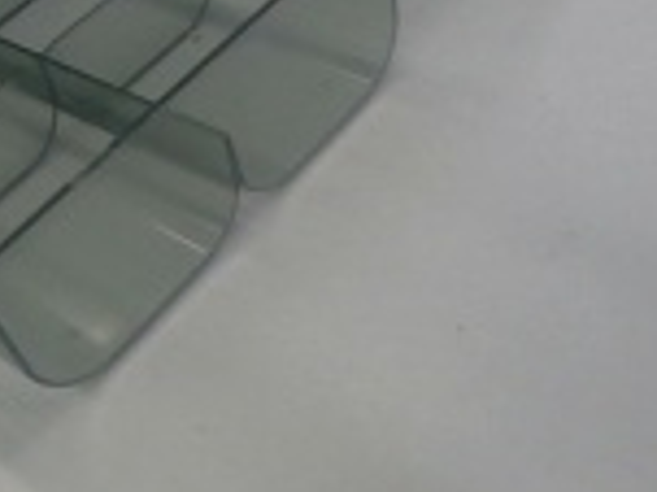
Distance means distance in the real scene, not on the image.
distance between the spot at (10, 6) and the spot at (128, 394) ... 15 centimeters
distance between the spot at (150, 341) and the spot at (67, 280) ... 3 centimeters
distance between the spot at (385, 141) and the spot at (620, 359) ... 8 centimeters
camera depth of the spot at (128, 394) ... 19 centimeters
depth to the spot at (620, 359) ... 18 centimeters
